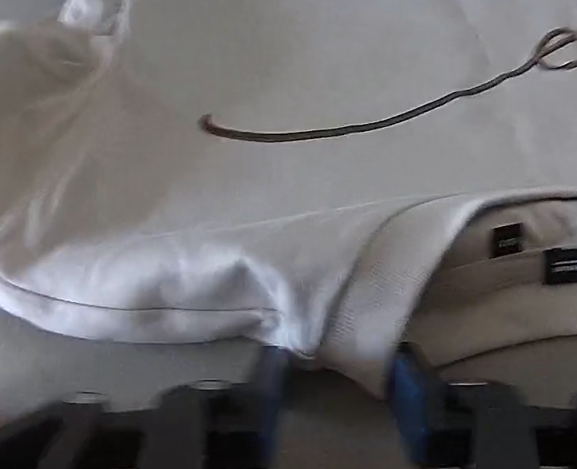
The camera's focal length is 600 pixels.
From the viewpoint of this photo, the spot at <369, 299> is 5.6 in away.
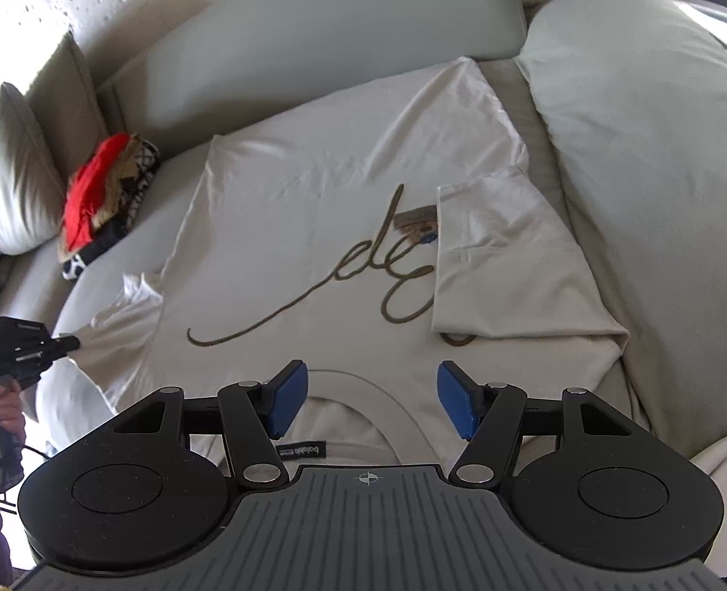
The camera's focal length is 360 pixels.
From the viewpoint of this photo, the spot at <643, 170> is 8.5 in away.
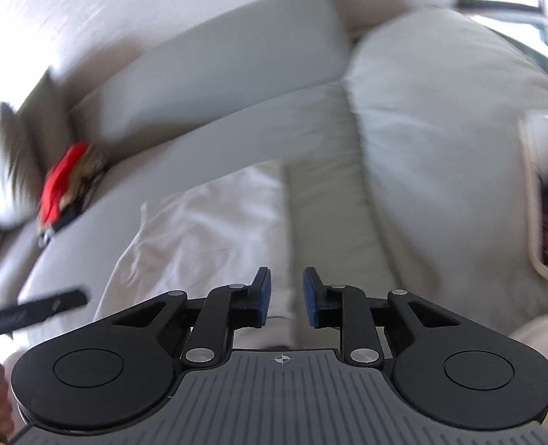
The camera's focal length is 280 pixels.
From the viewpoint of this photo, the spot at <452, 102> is 10.0 in away.
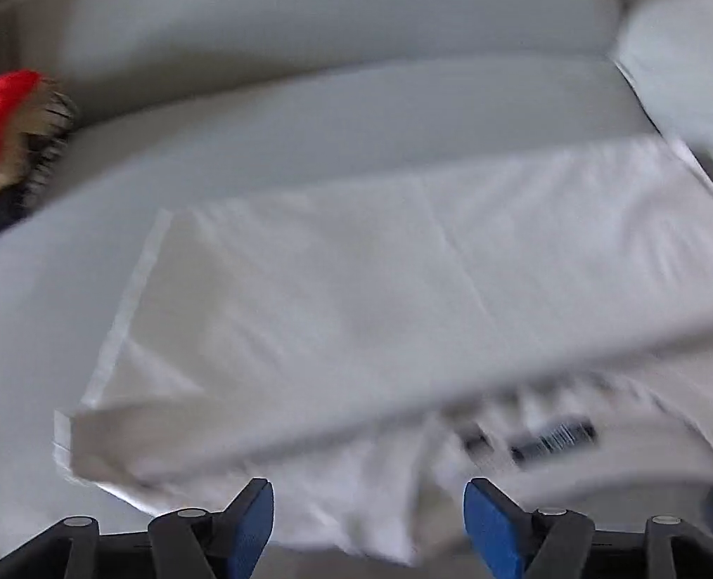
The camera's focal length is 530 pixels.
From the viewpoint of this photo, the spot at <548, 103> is 18.0 in away.
